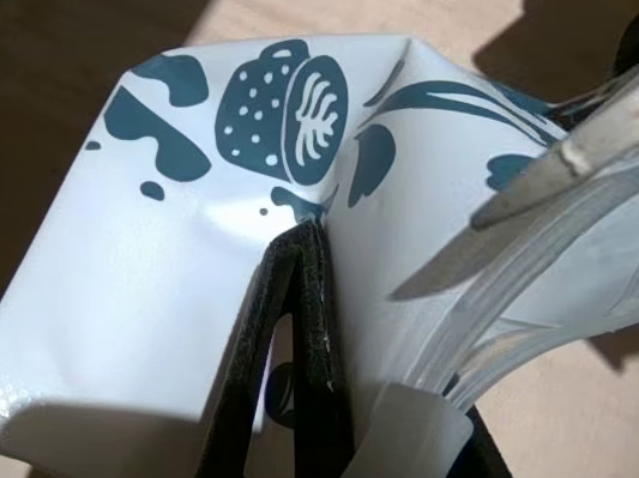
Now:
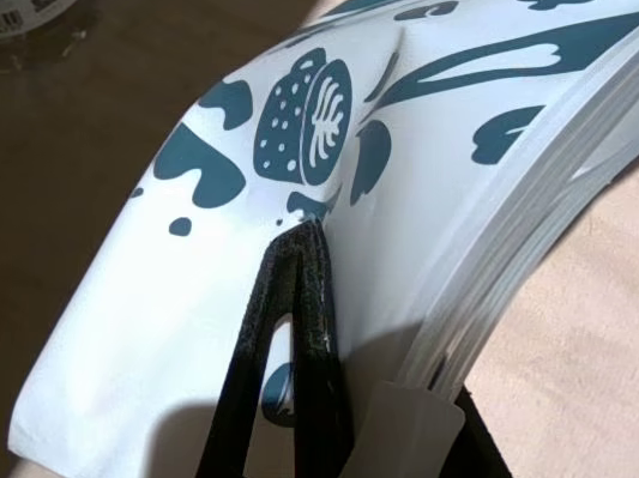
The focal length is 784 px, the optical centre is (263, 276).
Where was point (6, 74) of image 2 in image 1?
out of view
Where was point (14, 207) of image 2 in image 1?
out of view
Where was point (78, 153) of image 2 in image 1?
out of view
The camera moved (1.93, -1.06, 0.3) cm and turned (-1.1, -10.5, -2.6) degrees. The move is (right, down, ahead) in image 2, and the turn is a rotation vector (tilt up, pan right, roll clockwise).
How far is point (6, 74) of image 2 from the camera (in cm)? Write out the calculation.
Match in image 1: out of view, so can't triangulate
Depth ≈ 25.6 cm
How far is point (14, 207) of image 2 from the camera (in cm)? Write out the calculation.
Match in image 1: out of view, so can't triangulate
Depth ≈ 24.2 cm
